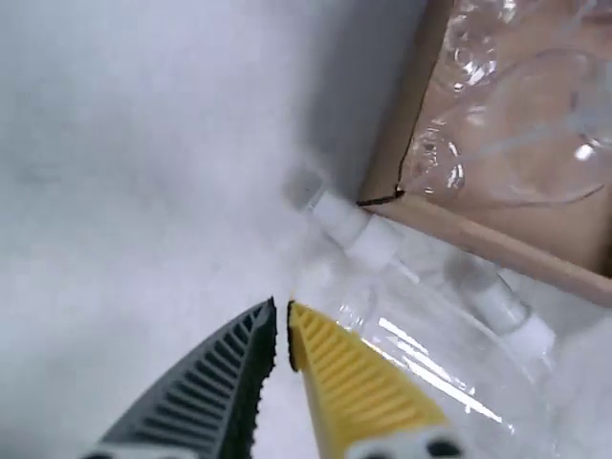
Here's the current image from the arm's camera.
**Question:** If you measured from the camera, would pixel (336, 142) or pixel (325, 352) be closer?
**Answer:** pixel (325, 352)

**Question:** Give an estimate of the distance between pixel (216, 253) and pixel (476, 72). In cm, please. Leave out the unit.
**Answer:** 13.6

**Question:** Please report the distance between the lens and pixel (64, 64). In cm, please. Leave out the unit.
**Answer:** 17.0

